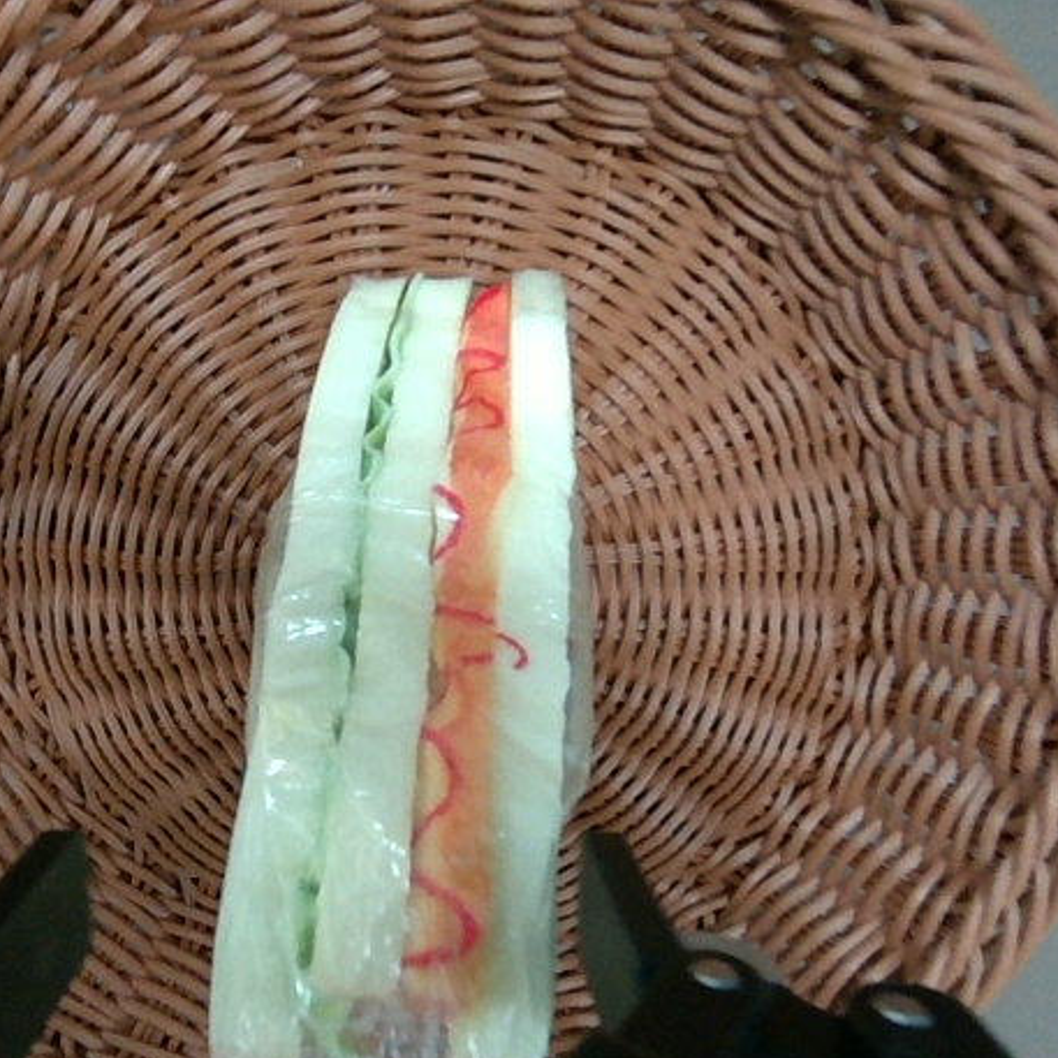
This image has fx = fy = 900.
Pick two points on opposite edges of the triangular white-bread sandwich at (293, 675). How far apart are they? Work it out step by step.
True size: about 1.5 cm
Endpoints: (255, 670), (347, 682)
Size in the image = sqrt((347 - 255)^2 + (682 - 670)^2) = 93 px
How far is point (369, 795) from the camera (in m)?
0.130
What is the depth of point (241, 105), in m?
0.197
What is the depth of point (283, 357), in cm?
21.7
